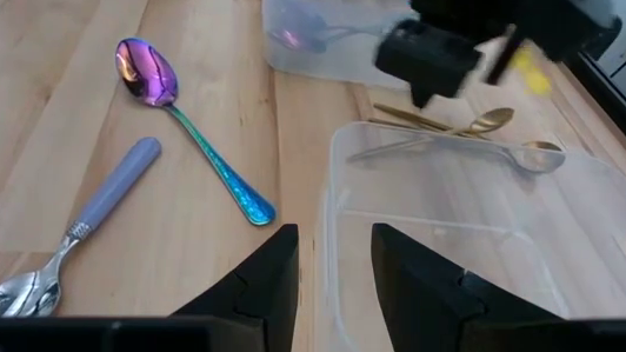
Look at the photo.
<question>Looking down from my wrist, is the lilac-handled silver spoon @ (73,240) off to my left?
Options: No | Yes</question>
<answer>Yes</answer>
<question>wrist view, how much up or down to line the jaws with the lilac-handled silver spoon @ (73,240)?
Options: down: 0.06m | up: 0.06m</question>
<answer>down: 0.06m</answer>
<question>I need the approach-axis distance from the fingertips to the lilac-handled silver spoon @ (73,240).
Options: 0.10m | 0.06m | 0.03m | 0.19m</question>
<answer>0.10m</answer>
